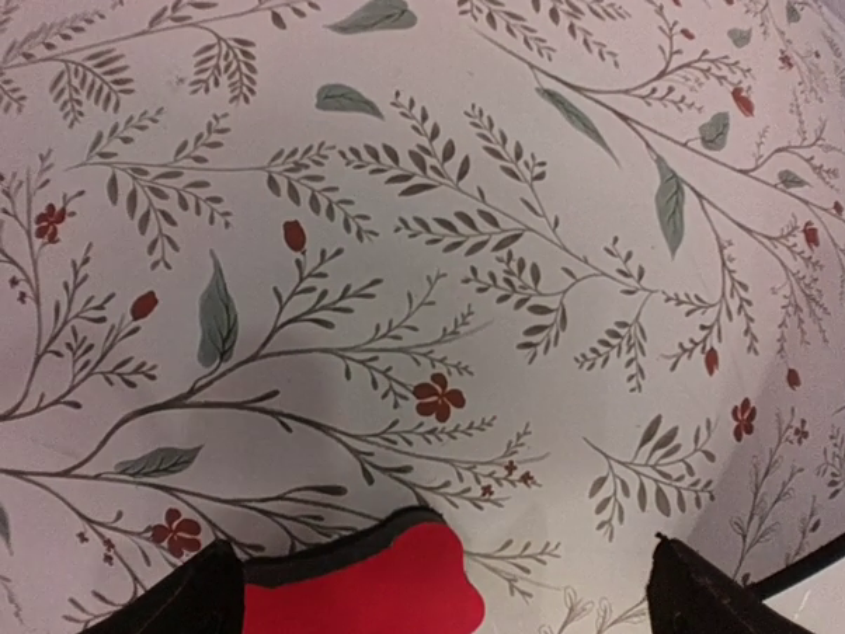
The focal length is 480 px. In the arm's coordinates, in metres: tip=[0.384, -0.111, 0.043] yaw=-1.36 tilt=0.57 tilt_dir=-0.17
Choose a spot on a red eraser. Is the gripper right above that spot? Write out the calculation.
Red eraser: pixel (403, 599)
Spot straight below the gripper: (423, 533)
Gap right in the image ≈ -0.007 m
Gap up in the image ≈ -0.018 m
Image right, in the arm's axes = (cos(yaw), sin(yaw)) = (cos(-1.36), sin(-1.36)) = (0.209, -0.978)
Image up, in the arm's axes = (-sin(yaw), cos(yaw)) = (0.978, 0.209)
Move = gap right × image right + gap up × image up = -0.007 × (0.209, -0.978) + (-0.018) × (0.978, 0.209) = (-0.019, 0.003) m
Target = tip + move = (0.384, -0.111) + (-0.019, 0.003) = (0.365, -0.108) m
Distance to move = √((-0.019)² + 0.003²) = 0.019 m
Lined up (within 0.02 m)? 0.019 < 0.02, so yes
